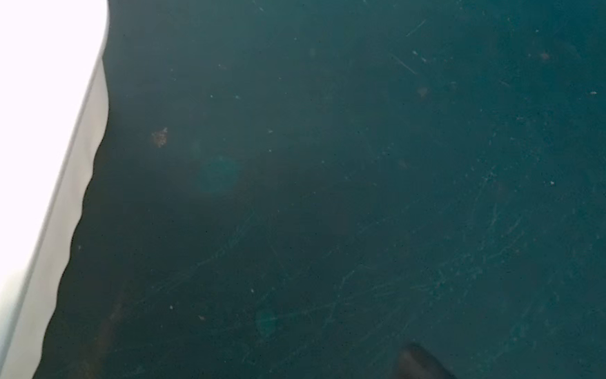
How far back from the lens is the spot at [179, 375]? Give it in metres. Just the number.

0.160

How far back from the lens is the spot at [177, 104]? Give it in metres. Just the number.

0.193

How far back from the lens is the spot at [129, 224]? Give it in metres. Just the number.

0.172

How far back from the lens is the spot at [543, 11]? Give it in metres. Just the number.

0.245

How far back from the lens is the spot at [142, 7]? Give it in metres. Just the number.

0.207

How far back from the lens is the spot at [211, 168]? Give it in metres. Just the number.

0.187

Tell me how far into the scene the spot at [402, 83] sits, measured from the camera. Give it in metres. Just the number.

0.217

